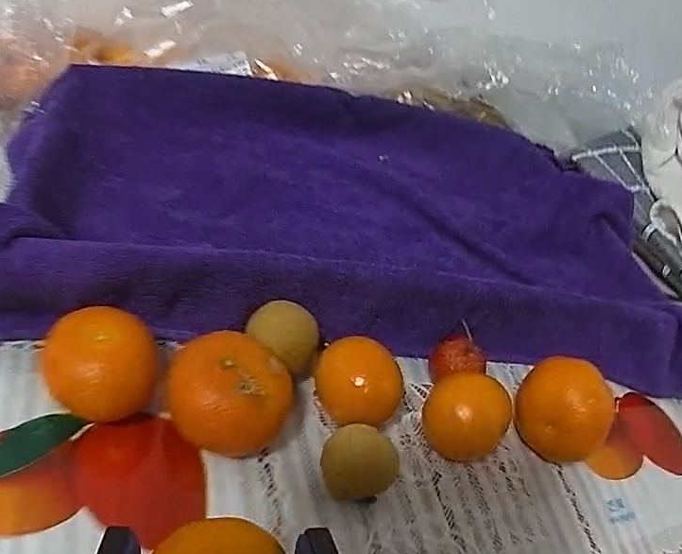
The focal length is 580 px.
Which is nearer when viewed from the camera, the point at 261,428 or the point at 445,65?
the point at 261,428

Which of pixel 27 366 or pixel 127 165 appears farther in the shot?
pixel 127 165

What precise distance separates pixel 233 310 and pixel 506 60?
1.042ft

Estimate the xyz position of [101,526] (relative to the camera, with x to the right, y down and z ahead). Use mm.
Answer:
(-68, 71, 146)

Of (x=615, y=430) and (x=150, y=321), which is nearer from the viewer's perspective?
(x=150, y=321)

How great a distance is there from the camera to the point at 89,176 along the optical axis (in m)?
0.273

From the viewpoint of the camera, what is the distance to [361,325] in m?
0.228

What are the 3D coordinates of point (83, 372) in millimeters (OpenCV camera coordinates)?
(-78, 28, 163)

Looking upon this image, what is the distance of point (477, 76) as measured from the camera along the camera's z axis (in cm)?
41.0

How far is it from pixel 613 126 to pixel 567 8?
139 millimetres

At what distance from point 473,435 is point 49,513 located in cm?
14.3

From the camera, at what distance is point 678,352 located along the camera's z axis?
284 millimetres

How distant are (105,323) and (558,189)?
30.6 centimetres

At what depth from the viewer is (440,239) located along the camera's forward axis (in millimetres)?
324

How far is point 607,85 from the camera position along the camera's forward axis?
1.389 feet

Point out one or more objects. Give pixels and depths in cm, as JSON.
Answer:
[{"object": "purple towel", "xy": [301, 213], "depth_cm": 30.5}]

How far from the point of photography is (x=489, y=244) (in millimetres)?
333

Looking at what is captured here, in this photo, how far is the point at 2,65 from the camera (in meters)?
0.306
